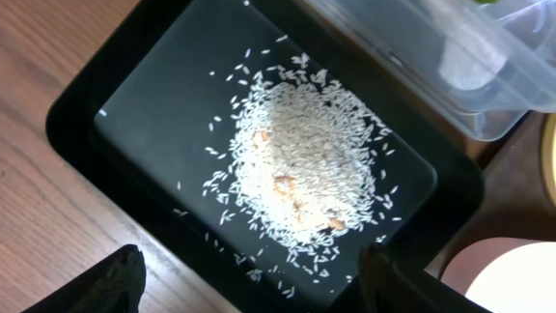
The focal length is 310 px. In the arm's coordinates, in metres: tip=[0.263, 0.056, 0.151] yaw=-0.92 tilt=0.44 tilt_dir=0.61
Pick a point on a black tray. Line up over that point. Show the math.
Black tray: pixel (96, 144)
Spot straight below the gripper: (244, 187)
Gap right in the image ~ -0.121 m
Gap up in the image ~ 0.034 m
Image right, in the arm's axes = (cos(yaw), sin(yaw)) = (cos(-0.92), sin(-0.92)) = (0.606, -0.796)
Image up, in the arm's axes = (-sin(yaw), cos(yaw)) = (0.796, 0.606)
Move = gap right * image right + gap up * image up = -0.121 * (0.606, -0.796) + 0.034 * (0.796, 0.606) = (-0.046, 0.117) m
New position = tip + move = (0.263, 0.056) + (-0.046, 0.117) = (0.217, 0.173) m
Length of the move = sqrt((-0.046)**2 + 0.117**2) = 0.126 m
Lined up to begin with (within 0.02 m)? 0.126 >= 0.02, so no
